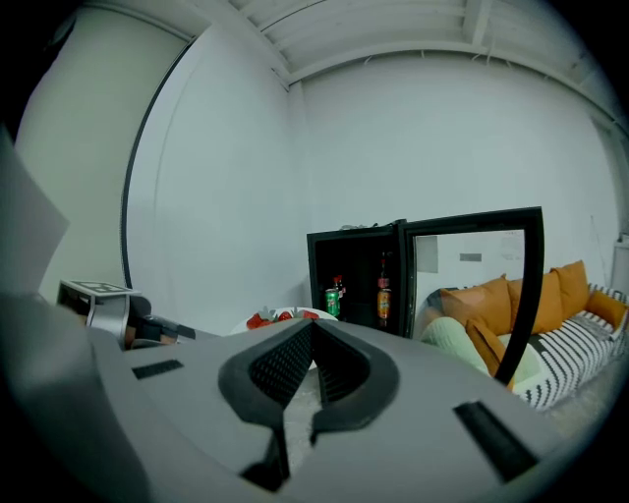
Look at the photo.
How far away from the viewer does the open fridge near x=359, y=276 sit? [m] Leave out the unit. 0.727
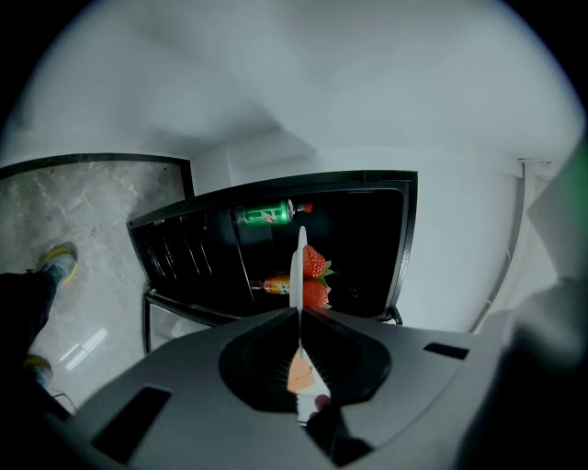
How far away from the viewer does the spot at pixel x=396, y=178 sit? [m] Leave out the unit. 0.200
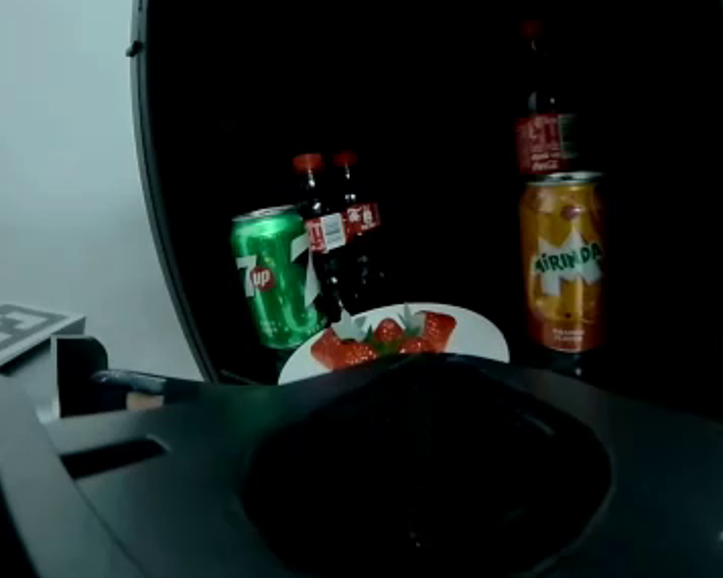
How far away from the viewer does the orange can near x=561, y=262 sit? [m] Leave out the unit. 0.148
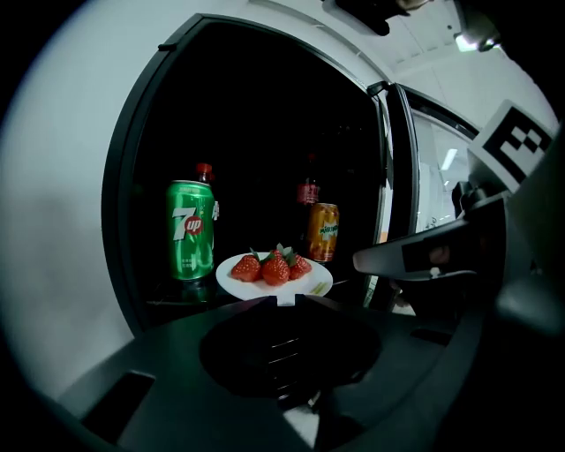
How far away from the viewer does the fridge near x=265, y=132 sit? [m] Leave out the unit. 0.262
